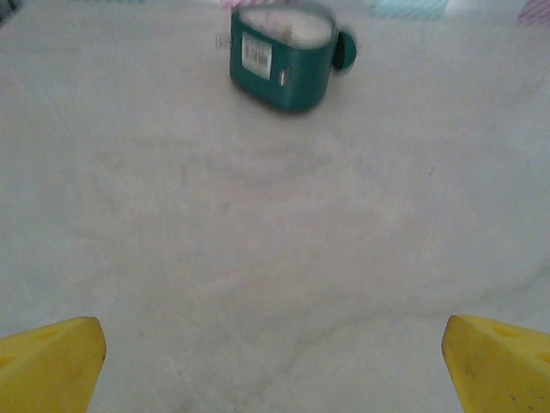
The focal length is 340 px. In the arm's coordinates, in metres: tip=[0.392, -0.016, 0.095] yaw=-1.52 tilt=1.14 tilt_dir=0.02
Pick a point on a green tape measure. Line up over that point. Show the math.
Green tape measure: at (283, 57)
Spot straight below the gripper: (263, 394)
Gap right in the image ≈ 0.011 m
Gap up in the image ≈ 0.202 m
Image right, in the arm's axes = (cos(yaw), sin(yaw)) = (cos(-1.52), sin(-1.52)) = (0.051, -0.999)
Image up, in the arm's axes = (-sin(yaw), cos(yaw)) = (0.999, 0.051)
Move = gap right × image right + gap up × image up = 0.011 × (0.051, -0.999) + 0.202 × (0.999, 0.051) = (0.202, -0.001) m
New position = tip + move = (0.392, -0.016) + (0.202, -0.001) = (0.594, -0.017) m
Distance to move = √(0.202² + (-0.001)²) = 0.202 m
Lined up already (within 0.02 m)? 0.202 ≥ 0.02, so no
